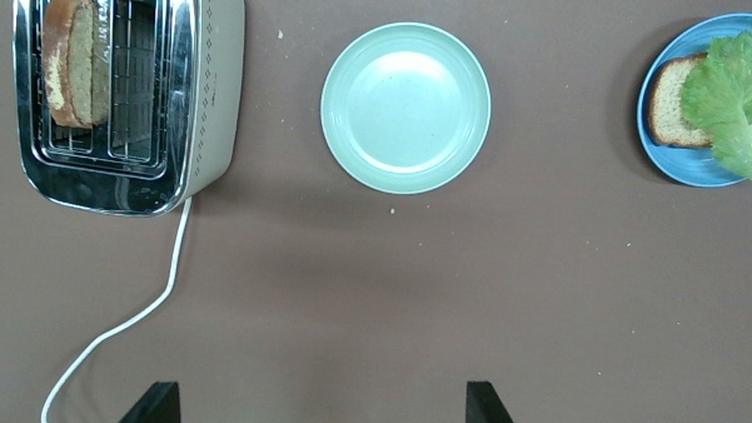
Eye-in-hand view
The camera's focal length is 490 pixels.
To get the tool pointing straight at the toaster, which way do I go and by how much?
5.7 inches left; 7.7 inches up
In gripper-forward terms, how far away is the toaster from the tips?
9.8 inches
